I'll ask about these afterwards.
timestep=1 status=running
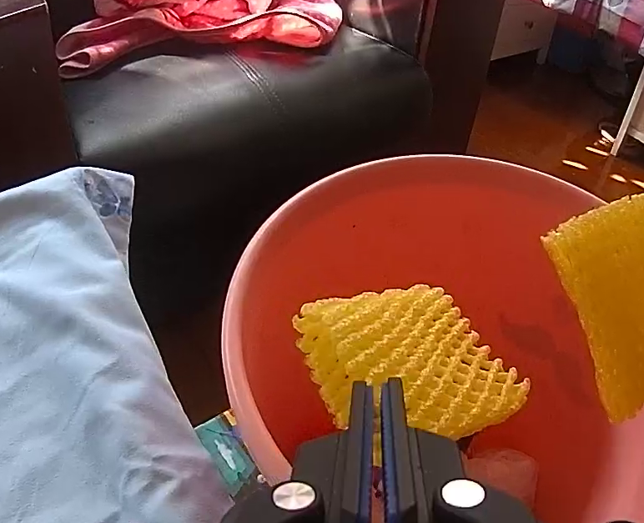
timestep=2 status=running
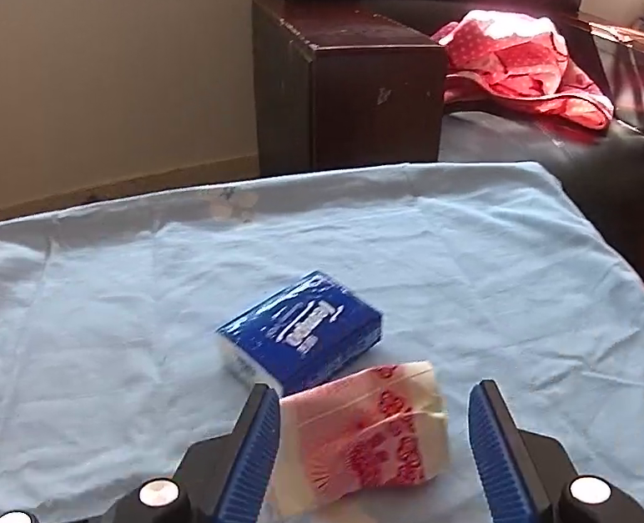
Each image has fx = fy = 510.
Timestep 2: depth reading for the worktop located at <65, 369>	27.2cm.
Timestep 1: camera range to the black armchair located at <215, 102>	63.8cm.
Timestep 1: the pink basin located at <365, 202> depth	26.5cm.
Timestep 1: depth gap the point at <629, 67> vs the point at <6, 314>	134.0cm.
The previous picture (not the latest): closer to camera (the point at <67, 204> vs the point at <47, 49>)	The point at <67, 204>.
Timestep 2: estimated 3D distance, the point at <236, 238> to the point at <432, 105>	40.2cm.
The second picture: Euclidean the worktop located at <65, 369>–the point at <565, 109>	94.0cm.
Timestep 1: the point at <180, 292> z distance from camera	72.9cm.
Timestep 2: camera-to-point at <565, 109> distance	88.5cm.
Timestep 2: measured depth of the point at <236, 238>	37.2cm.
